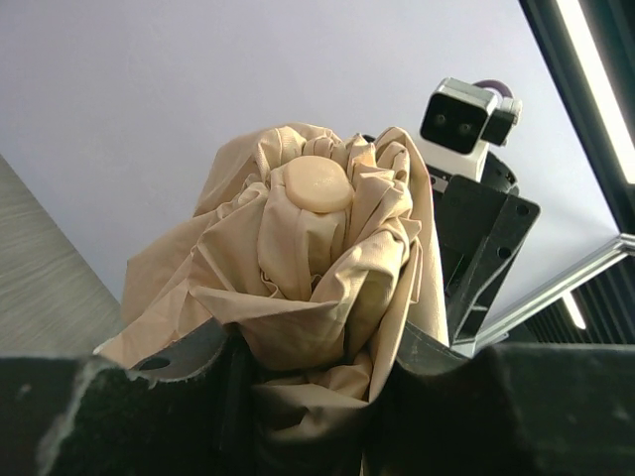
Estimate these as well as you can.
Which is the more distant of the spot at column 364, row 228 and the spot at column 498, row 88? The spot at column 498, row 88.
Report the point-to-point distance between the spot at column 364, row 228 and the spot at column 503, row 451. ~76 millimetres.
Tell me: the spot at column 297, row 29 or the spot at column 570, row 235, which is nearer the camera? The spot at column 297, row 29.
What is the distance between the camera and the spot at column 336, row 229? ~112 millimetres.
Quick one: the spot at column 503, row 451 nearer the lens than the spot at column 307, row 263? Yes.
